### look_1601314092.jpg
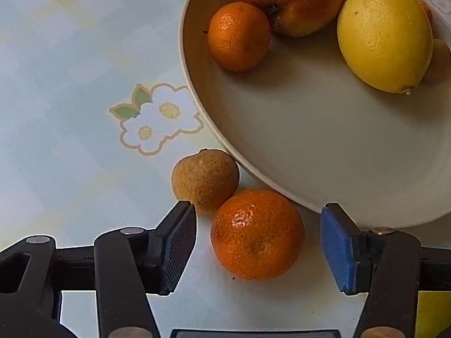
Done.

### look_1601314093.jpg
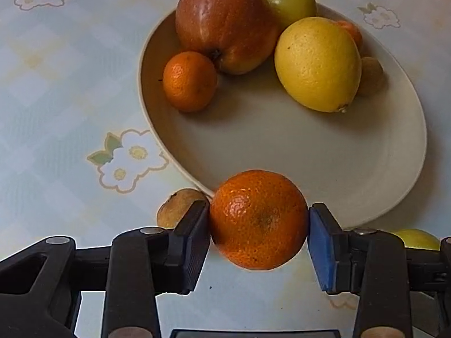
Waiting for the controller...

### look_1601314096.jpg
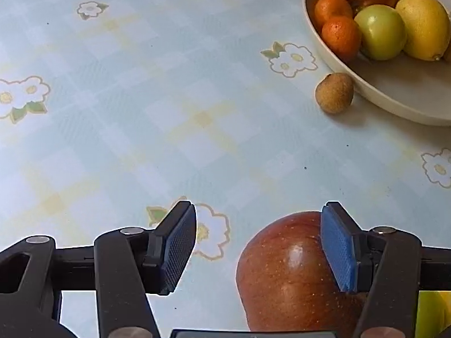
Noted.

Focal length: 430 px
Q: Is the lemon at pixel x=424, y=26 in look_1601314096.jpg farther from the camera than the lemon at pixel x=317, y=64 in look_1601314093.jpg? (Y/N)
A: Y.
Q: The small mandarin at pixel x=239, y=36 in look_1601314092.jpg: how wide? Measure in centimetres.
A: Roughly 3.3 cm.
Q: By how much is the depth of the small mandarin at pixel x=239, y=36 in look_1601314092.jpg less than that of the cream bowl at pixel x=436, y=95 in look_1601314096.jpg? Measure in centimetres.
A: 14.5 cm.
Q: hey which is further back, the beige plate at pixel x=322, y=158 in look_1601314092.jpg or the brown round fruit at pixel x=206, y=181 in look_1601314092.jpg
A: The beige plate.
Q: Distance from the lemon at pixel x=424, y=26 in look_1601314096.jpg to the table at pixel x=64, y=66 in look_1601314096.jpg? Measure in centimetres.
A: Roughly 29.0 cm.
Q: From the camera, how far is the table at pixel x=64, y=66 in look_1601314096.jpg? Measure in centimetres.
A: Roughly 26.7 cm.
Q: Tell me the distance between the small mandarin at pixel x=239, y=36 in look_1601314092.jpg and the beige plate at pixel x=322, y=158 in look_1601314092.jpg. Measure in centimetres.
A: Roughly 7.5 cm.
